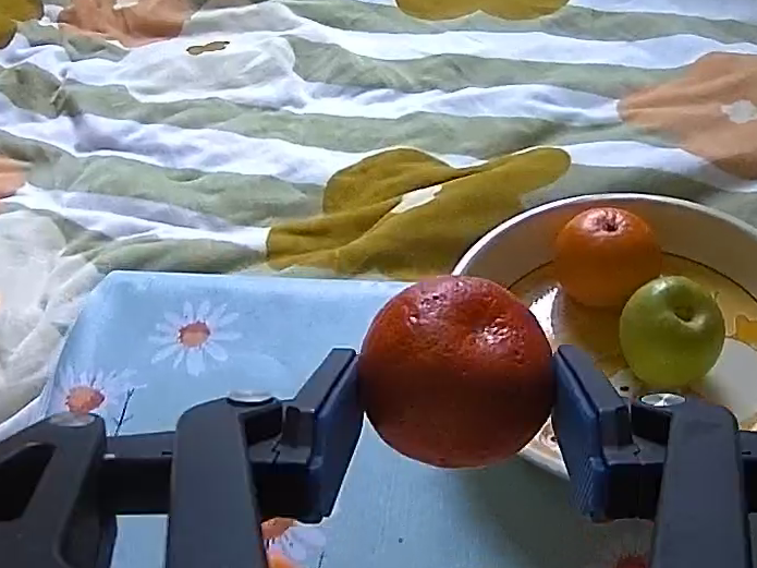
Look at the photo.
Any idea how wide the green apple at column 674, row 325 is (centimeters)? 5.0 centimeters
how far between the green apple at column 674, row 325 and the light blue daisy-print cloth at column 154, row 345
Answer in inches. 10.9 inches
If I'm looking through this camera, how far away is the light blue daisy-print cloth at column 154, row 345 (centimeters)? 42.6 centimeters
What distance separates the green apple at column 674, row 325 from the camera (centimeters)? 35.9 centimeters
